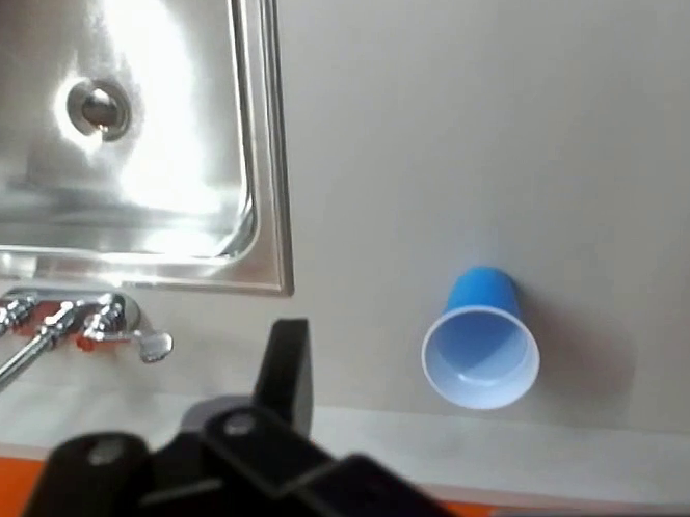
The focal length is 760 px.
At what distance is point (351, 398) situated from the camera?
0.78 metres

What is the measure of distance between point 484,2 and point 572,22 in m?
0.07

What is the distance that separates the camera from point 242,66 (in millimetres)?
673

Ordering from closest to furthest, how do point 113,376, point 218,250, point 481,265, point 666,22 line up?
point 666,22, point 481,265, point 218,250, point 113,376

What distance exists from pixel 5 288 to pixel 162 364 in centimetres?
18.0

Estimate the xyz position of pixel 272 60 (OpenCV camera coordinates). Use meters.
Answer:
(-0.062, -0.171, 0.656)

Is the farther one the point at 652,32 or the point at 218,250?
the point at 218,250

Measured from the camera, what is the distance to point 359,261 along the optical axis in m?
0.72

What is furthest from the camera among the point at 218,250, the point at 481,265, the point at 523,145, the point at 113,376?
the point at 113,376

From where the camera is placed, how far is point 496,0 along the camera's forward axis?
0.60 metres

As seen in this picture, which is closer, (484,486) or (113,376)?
(484,486)

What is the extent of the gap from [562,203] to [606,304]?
106mm

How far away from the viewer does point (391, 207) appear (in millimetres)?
689

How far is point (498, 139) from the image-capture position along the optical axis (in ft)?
2.12

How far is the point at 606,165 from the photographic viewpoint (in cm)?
63.6

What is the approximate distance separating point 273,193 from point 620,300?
332 mm

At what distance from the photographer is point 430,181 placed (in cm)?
67.2

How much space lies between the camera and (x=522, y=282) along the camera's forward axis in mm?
693

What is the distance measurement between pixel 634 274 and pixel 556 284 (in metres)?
0.07

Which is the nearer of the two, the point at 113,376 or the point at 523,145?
the point at 523,145

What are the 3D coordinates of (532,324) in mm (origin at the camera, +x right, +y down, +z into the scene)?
(177, 62, 707)

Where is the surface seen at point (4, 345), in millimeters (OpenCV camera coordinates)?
(-364, 93, 826)

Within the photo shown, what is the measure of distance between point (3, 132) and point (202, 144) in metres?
0.23
